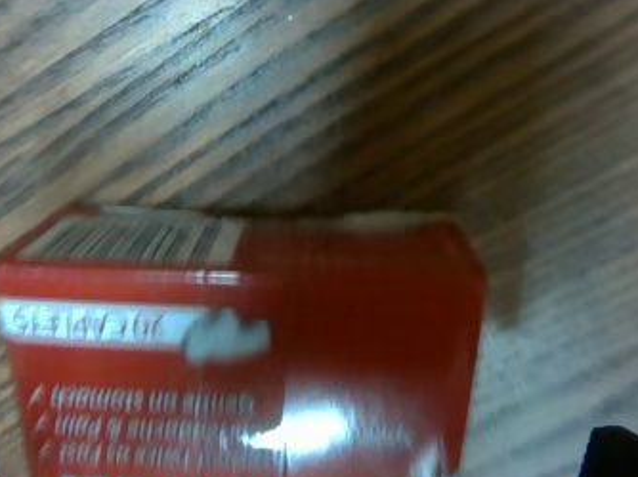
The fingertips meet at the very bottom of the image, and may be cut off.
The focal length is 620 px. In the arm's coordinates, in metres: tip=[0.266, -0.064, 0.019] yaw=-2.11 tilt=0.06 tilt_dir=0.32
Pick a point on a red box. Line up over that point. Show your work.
Red box: at (241, 352)
Going straight down, the gripper lands at: (275, 461)
Offset right in the picture ≈ -0.005 m
Offset up in the picture ≈ 0.020 m
Picture right, in the arm's axes = (cos(yaw), sin(yaw)) = (cos(-2.11), sin(-2.11)) = (-0.513, -0.858)
Picture up, in the arm's axes = (-sin(yaw), cos(yaw)) = (0.858, -0.513)
Move = offset right × picture right + offset up × picture up = -0.005 × (-0.513, -0.858) + 0.020 × (0.858, -0.513) = (0.020, -0.006) m
Target = tip + move = (0.266, -0.064) + (0.020, -0.006) = (0.286, -0.070) m
Distance to move = √(0.020² + (-0.006)²) = 0.021 m
Lined up already (within 0.02 m)? 0.021 ≥ 0.02, so no
